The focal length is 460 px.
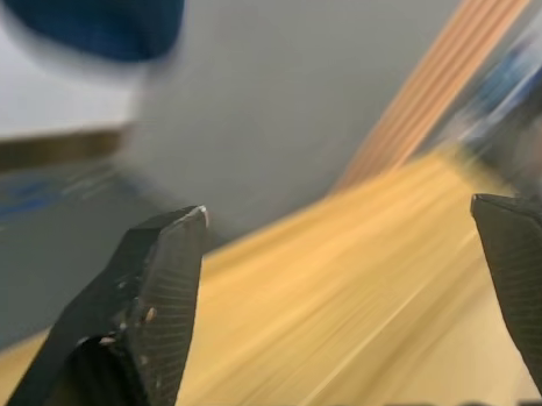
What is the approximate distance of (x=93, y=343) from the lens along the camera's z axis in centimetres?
6.3

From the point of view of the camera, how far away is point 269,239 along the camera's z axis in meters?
0.33

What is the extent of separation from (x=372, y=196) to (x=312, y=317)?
5.93 inches

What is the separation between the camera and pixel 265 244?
0.32 m

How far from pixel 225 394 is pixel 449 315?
7.50 inches

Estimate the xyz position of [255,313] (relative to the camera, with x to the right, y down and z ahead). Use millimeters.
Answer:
(-9, 68, 283)

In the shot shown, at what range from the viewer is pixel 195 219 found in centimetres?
10.1

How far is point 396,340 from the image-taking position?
308mm

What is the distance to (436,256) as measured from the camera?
1.257ft

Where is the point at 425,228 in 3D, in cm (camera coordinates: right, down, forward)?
(14.1, 2.3, 40.3)

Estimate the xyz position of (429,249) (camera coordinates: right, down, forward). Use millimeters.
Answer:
(139, 40, 385)

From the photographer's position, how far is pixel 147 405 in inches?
2.68

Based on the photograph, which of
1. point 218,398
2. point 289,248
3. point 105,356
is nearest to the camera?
point 105,356

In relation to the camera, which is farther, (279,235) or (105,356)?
(279,235)

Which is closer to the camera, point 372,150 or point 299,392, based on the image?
point 299,392

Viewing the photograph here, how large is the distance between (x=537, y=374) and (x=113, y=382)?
6.9 cm

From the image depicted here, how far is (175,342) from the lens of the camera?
0.261ft

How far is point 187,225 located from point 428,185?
0.40 m

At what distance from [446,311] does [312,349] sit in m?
0.13

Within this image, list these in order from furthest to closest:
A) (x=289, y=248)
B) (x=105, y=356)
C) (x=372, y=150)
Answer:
1. (x=372, y=150)
2. (x=289, y=248)
3. (x=105, y=356)

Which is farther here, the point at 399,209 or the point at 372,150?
the point at 372,150

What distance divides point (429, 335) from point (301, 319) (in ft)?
0.34

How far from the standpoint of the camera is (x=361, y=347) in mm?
294
